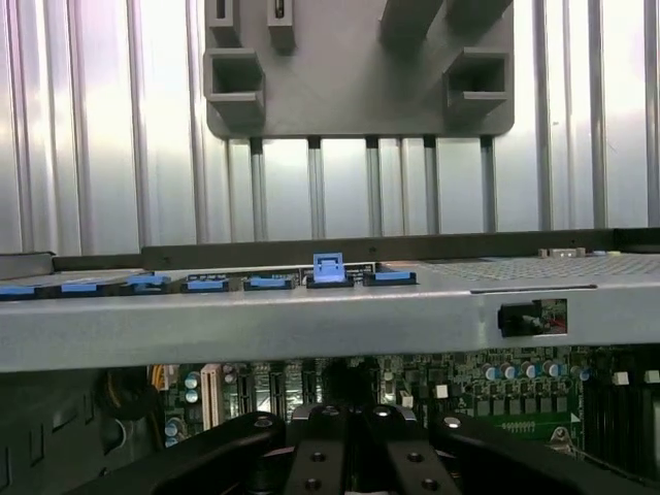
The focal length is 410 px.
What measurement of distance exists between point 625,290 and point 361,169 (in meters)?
0.190

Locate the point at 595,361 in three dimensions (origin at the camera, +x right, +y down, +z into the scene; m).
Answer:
(0.174, 0.071, 0.262)

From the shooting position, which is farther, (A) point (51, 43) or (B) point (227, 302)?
(A) point (51, 43)

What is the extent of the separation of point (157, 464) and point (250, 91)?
0.747 ft

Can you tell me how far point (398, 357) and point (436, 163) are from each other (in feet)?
0.439

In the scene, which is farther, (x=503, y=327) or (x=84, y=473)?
(x=84, y=473)

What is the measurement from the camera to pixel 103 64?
27.2 centimetres

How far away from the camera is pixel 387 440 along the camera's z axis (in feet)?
0.301

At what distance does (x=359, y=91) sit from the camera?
272 millimetres

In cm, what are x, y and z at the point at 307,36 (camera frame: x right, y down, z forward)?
(-1.4, -14.4, 26.9)

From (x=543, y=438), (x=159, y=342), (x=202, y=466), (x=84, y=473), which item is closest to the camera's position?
(x=202, y=466)

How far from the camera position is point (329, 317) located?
110 mm

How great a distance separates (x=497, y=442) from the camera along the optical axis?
91mm

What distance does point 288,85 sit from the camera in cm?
27.1

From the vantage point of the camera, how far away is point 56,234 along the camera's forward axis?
0.270 meters

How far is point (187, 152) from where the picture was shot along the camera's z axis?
275 millimetres

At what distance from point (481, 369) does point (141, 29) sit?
32.1 cm

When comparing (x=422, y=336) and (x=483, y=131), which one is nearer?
(x=422, y=336)

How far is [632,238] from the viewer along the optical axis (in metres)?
0.251

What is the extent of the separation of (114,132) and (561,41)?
1.031ft

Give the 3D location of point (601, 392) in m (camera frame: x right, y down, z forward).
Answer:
(0.177, 0.091, 0.261)

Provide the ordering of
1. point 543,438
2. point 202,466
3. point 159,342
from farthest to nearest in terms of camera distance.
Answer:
point 543,438
point 159,342
point 202,466
